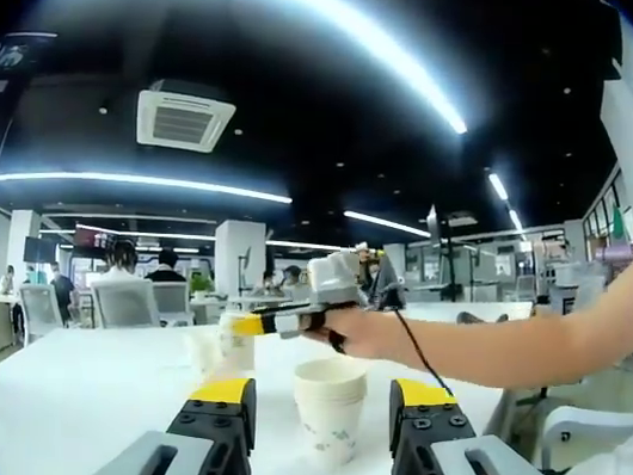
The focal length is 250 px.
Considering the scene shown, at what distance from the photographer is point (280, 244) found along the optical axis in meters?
5.443

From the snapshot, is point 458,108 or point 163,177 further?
point 163,177

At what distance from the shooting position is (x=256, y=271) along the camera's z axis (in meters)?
5.243

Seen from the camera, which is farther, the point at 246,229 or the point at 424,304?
the point at 246,229

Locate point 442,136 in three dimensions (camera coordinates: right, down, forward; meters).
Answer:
(1.524, -1.293, 2.678)

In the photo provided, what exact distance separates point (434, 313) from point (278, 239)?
4.471 m

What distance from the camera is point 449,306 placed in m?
1.491

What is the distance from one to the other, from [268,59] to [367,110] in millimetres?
1152

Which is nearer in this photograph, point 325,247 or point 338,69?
point 338,69

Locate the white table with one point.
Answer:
[68, 386]

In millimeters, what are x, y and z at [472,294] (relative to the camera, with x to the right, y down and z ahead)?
(3021, 1030, 4142)

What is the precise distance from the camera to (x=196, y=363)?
349 mm

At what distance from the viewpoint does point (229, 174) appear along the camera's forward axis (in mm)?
3576

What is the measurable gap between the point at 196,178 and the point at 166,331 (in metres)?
3.239

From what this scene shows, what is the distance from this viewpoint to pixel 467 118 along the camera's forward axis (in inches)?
88.61

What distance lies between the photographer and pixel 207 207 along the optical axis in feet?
15.672

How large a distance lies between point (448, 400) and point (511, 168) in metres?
4.462

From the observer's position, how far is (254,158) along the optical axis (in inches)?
126.81
